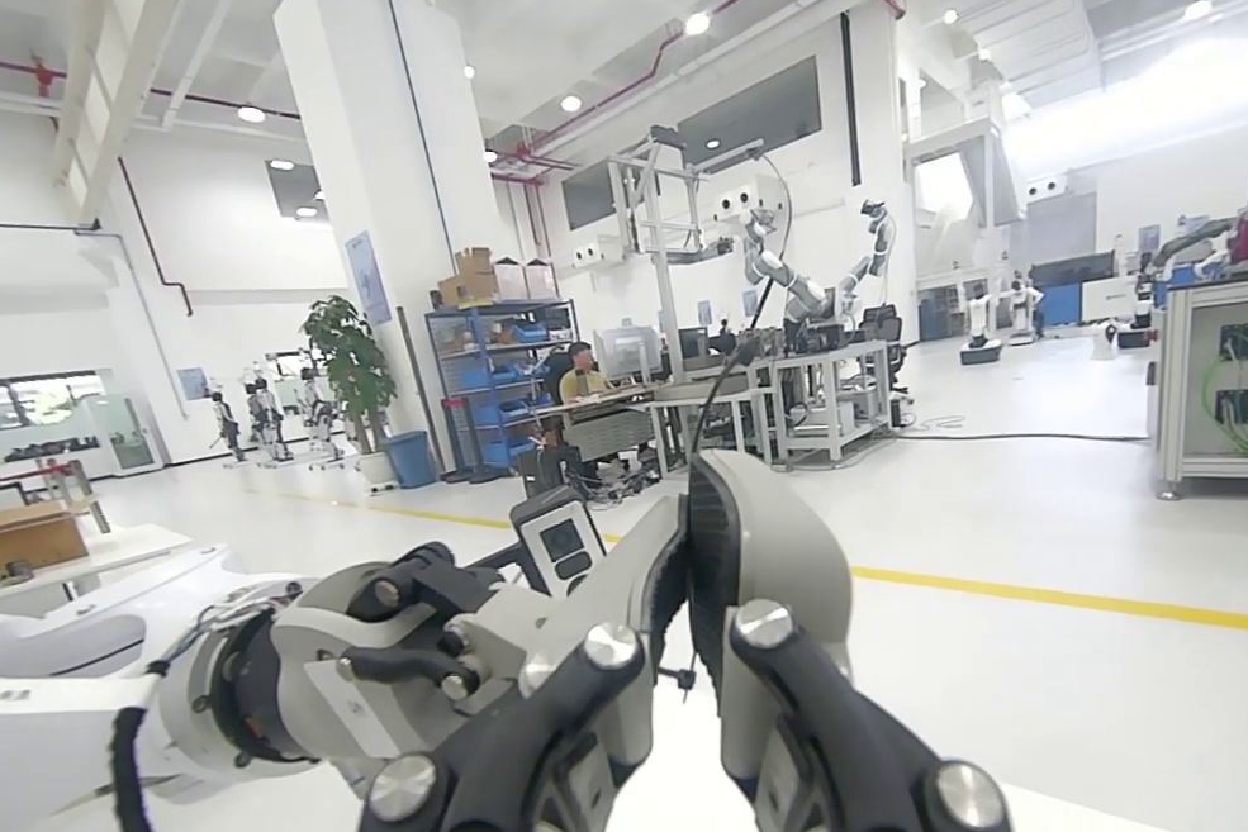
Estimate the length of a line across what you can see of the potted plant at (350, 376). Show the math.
True size ≈ 49.9 cm
Endpoints: (330, 386), (385, 360)
Apparent size = sqrt((385 - 330)^2 + (386 - 360)^2) = 61 px
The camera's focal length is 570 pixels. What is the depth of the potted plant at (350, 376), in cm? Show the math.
Distance from the camera = focal length * true size / apparent size = 570 * 49.9 / 61 = 466.3 cm
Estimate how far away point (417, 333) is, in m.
4.366
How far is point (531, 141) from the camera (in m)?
7.033
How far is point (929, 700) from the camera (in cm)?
155.3
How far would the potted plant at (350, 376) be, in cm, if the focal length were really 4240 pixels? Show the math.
Distance from the camera = focal length * true size / apparent size = 4240 * 49.9 / 61 = 3468.5 cm
